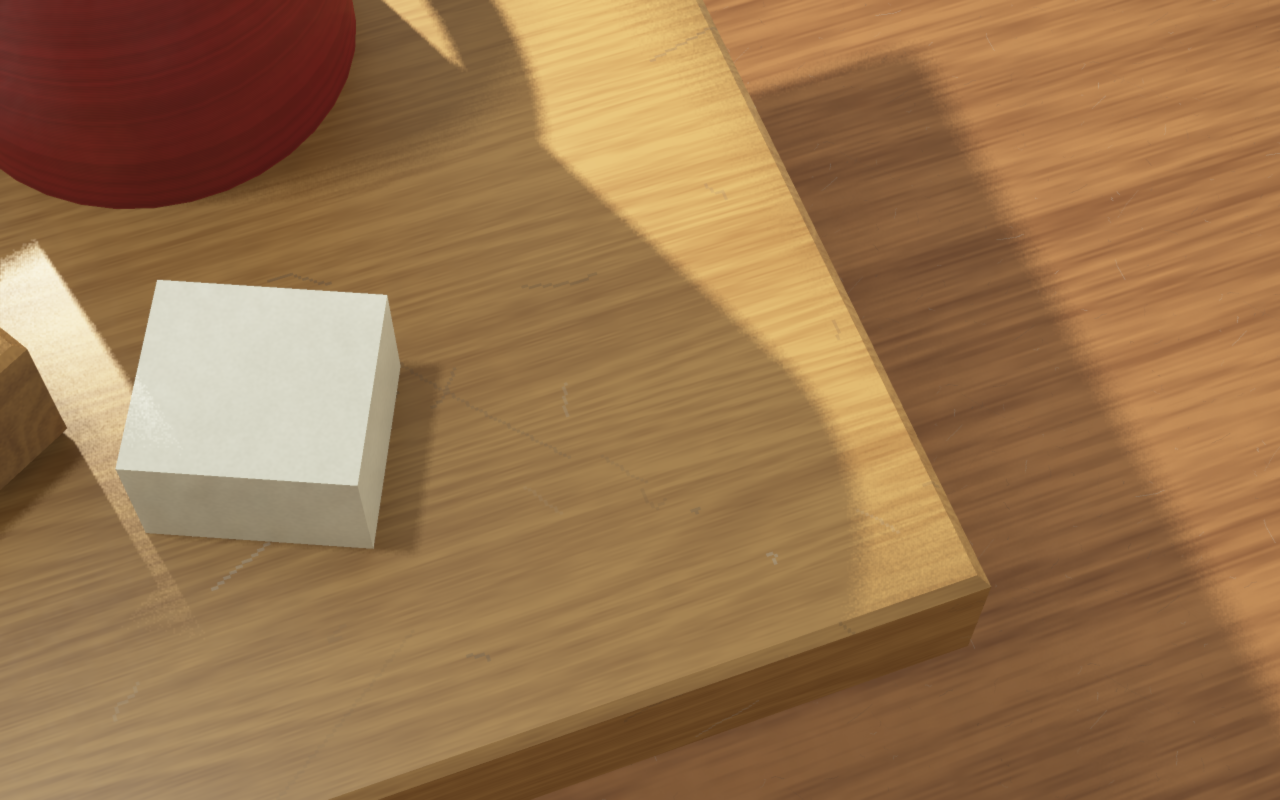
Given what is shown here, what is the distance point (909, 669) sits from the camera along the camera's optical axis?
101.1cm

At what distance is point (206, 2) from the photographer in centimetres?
33.0

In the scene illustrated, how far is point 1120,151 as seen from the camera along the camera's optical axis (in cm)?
116.5

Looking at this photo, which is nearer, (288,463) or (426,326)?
(288,463)

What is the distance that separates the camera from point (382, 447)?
339mm

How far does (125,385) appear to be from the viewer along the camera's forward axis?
1.153ft

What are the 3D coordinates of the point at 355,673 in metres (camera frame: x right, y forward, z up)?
(-0.046, 0.326, -0.044)

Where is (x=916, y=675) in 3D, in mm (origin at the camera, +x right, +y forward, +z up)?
(137, 1010, -137)

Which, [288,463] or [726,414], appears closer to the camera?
[288,463]

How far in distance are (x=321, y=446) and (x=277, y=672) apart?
0.124 ft

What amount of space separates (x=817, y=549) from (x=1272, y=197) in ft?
2.913

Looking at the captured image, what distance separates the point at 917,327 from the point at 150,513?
812mm

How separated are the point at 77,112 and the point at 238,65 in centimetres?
2.8

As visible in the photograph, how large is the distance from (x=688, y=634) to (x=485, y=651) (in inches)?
1.29

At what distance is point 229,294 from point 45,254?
51mm

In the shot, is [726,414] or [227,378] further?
[726,414]

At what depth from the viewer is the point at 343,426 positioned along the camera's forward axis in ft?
1.054

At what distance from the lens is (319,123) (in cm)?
37.8

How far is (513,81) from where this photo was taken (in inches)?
15.11

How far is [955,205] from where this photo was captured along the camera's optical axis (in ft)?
3.761

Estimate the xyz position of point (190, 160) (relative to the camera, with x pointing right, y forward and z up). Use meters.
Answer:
(-0.079, 0.360, 0.042)
